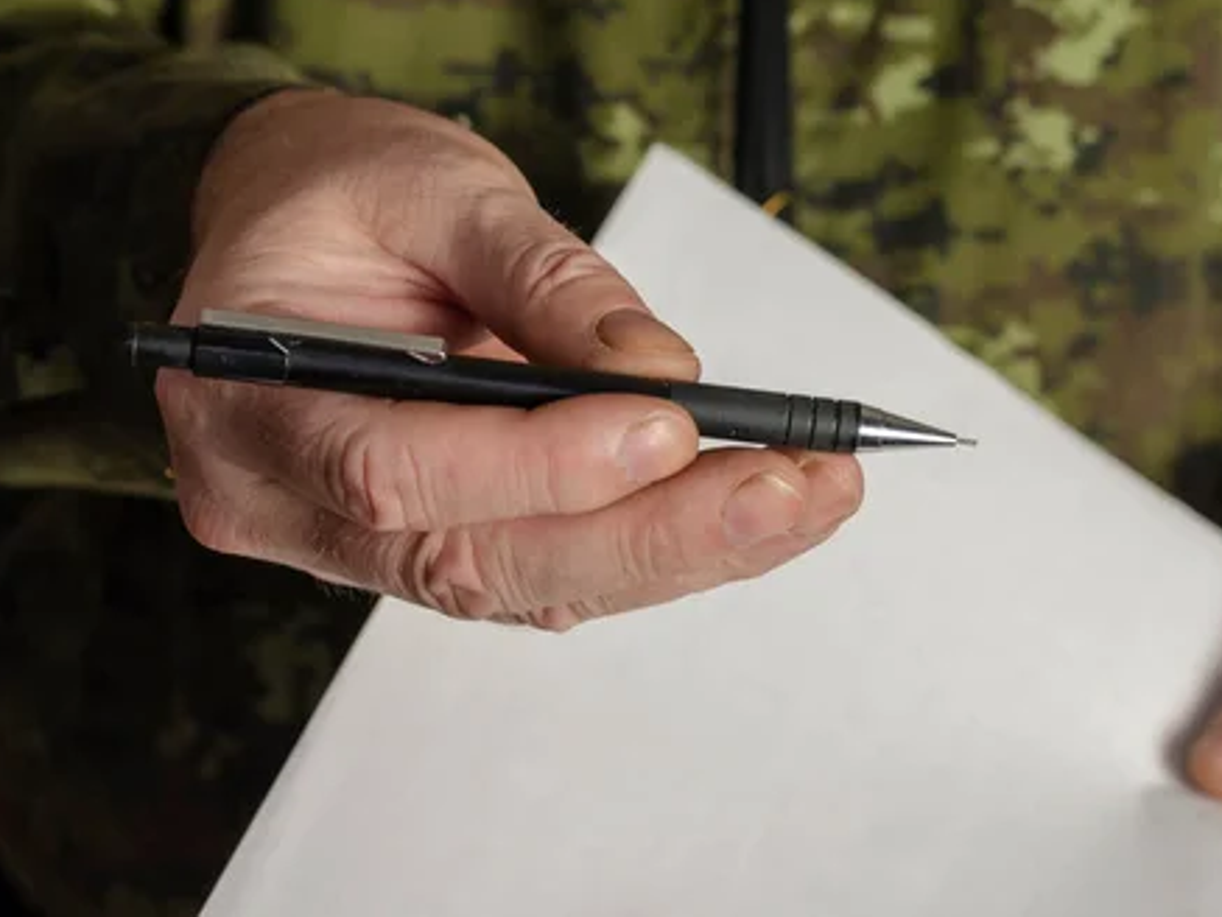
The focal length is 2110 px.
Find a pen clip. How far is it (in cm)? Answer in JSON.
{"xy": [331, 334], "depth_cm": 35.0}
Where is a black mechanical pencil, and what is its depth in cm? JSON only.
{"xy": [504, 378], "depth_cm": 34.9}
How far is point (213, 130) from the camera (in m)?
0.455
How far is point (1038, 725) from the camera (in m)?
0.463
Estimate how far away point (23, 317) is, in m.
0.479
